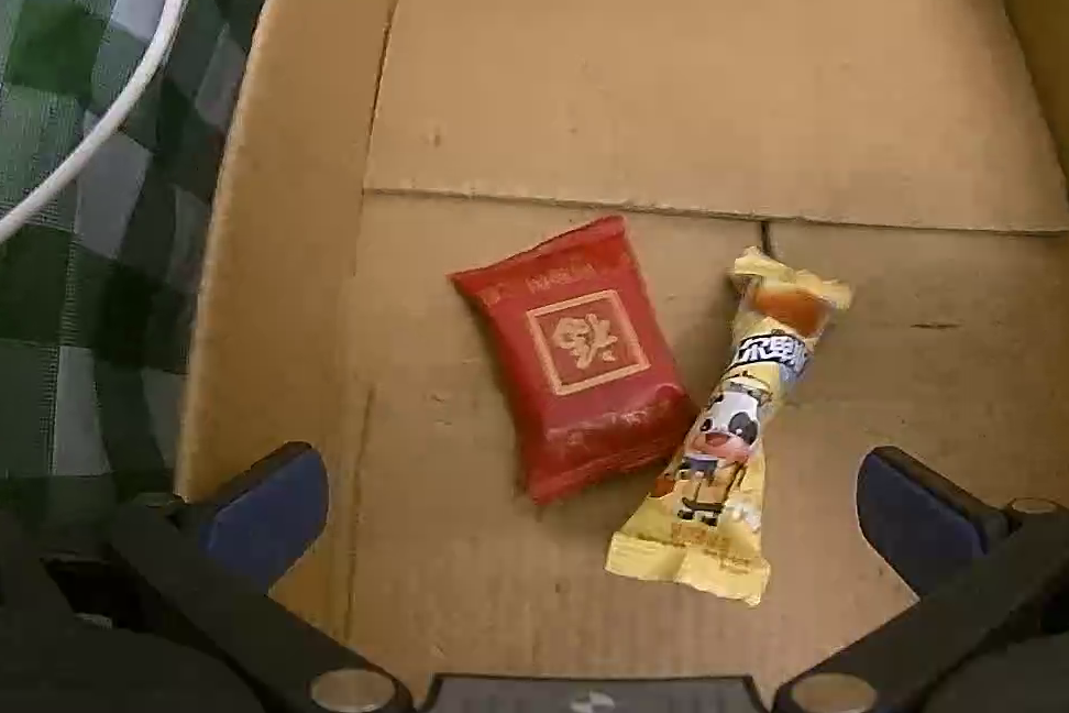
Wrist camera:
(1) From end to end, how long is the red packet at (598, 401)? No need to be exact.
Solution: 7 cm
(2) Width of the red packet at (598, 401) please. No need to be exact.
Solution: 5 cm
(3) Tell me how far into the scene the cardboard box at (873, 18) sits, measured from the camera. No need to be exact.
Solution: 31 cm
